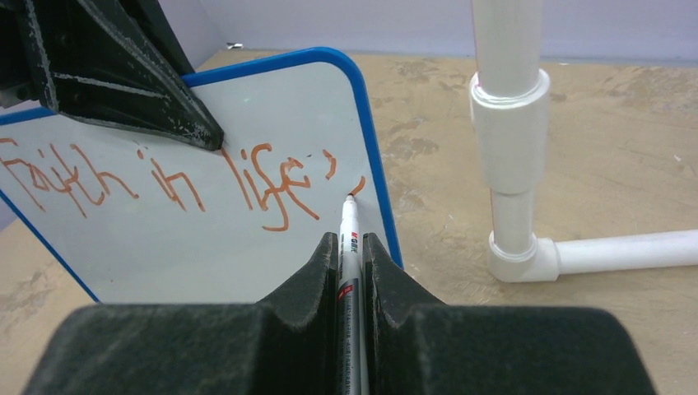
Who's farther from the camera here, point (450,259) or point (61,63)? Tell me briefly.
As for point (450,259) and point (61,63), the farther away is point (450,259).
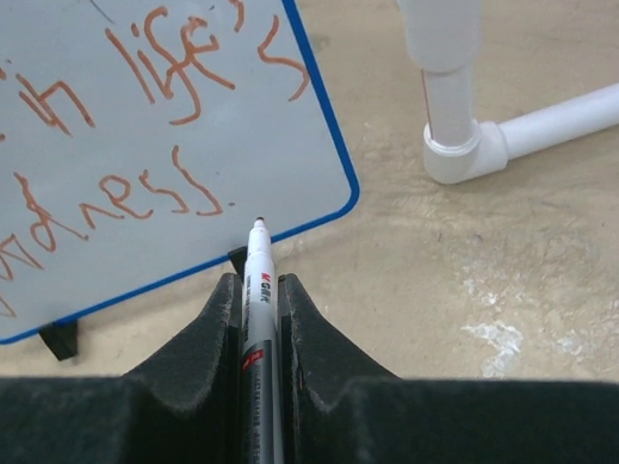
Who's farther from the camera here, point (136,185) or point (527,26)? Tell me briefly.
As for point (136,185) and point (527,26), the farther away is point (527,26).
